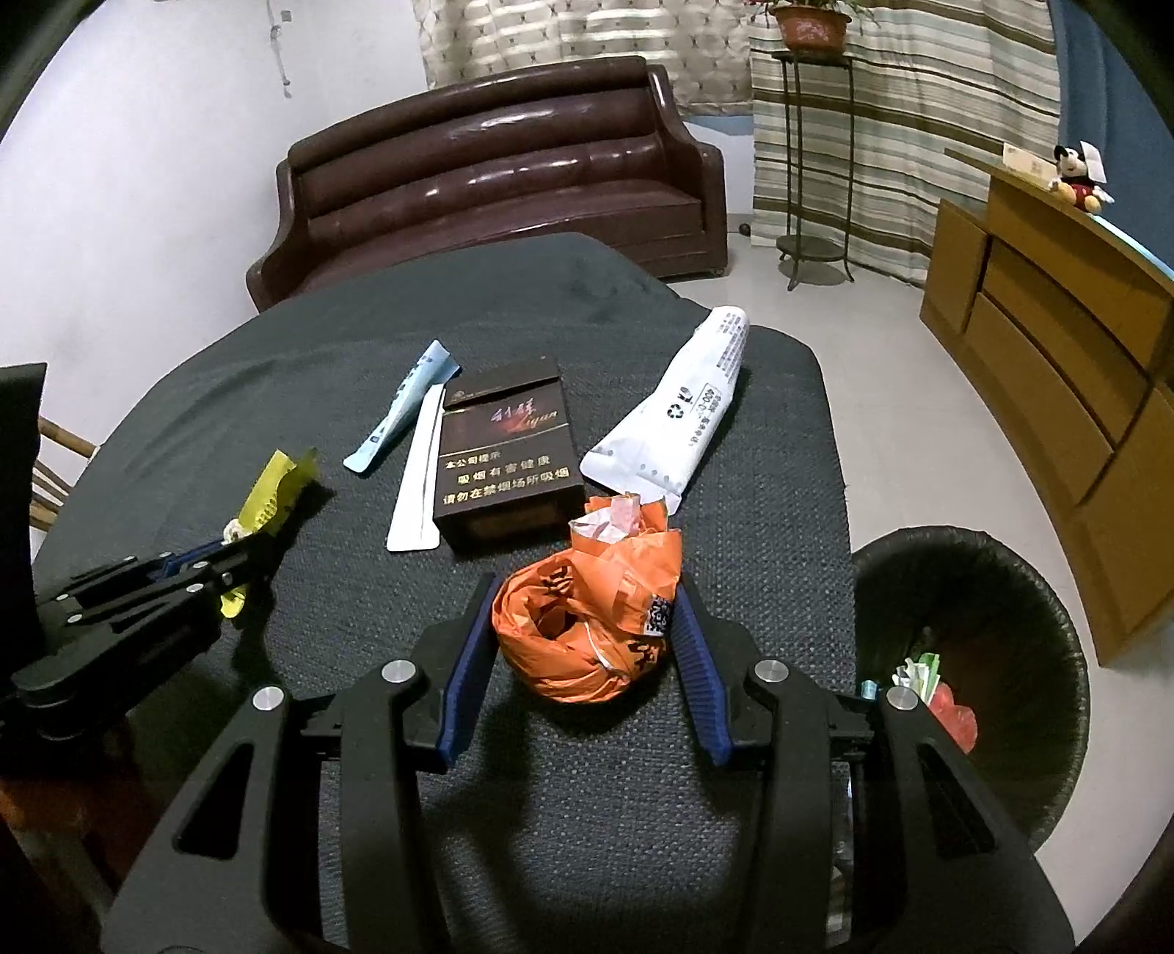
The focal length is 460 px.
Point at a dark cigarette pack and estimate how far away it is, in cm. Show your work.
Pixel: (507, 461)
Opposite edges: (437, 468), (571, 439)
Apparent size = √((571 - 437)² + (468 - 439)²) = 137 px
Physical size ≈ 5.1 cm
Distance = focal length × physical size / apparent size = 460 × 5.1 / 137 = 17.1 cm
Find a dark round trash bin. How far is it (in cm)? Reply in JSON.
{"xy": [947, 591], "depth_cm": 24.0}
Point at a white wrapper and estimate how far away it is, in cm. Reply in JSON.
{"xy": [650, 455], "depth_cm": 16.4}
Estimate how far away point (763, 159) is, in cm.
150.6
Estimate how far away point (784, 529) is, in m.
0.144
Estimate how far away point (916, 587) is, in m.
0.244
